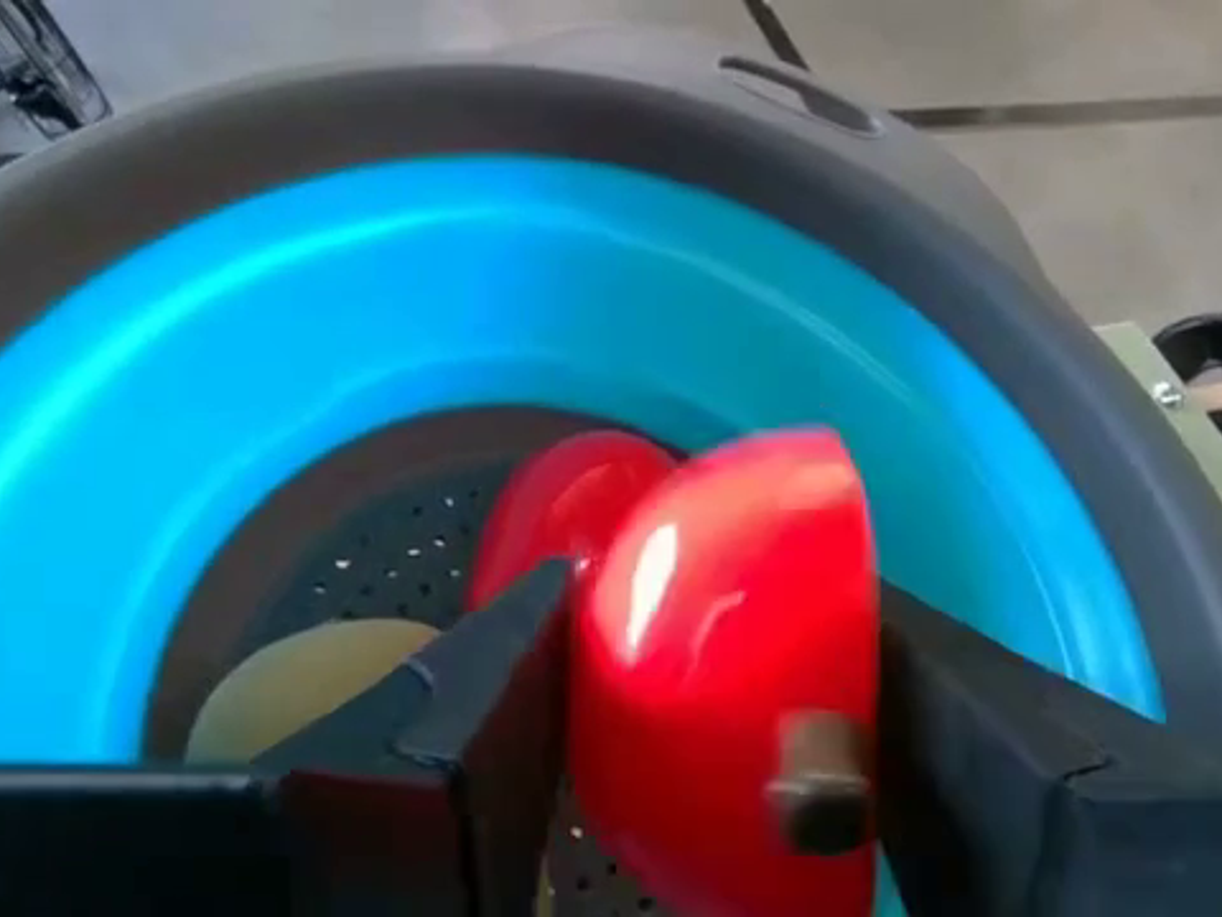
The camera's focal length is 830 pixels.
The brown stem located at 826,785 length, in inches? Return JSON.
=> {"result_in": 0.5}
